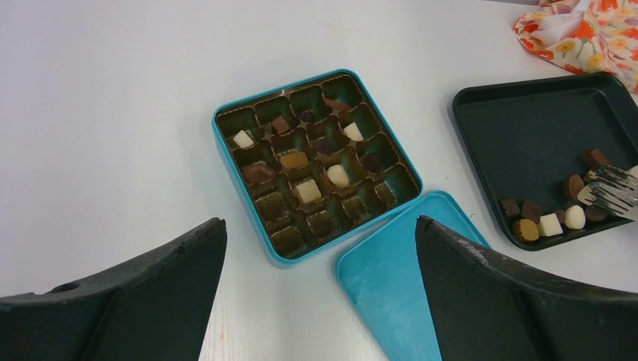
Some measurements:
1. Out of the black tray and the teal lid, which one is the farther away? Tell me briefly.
My answer is the black tray.
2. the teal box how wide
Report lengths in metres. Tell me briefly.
About 0.186 m.
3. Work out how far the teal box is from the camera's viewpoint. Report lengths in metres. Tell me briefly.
Its depth is about 0.377 m.
